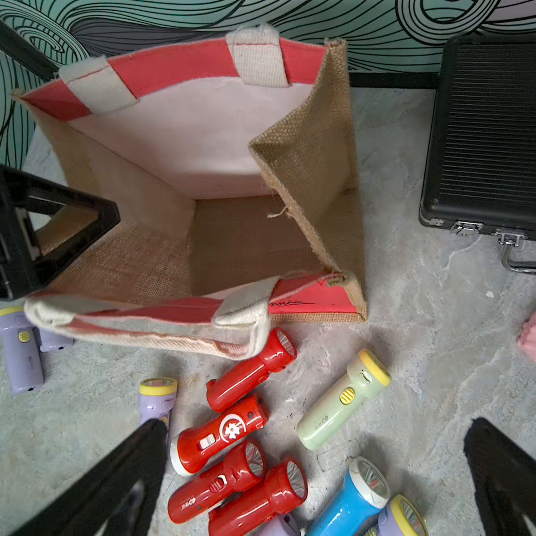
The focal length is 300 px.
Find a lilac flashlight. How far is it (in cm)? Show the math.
Position in the image: (157, 389)
Endpoints: (139, 400), (174, 404)
Apparent size = sqrt((174 - 139)^2 + (404 - 400)^2) = 35 px
Real size: about 4.2 cm
Depth = focal length * real size / apparent size = 300 * 4.2 / 35 = 36.0 cm
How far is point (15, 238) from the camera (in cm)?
16.8
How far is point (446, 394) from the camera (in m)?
0.348
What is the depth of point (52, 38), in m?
0.525
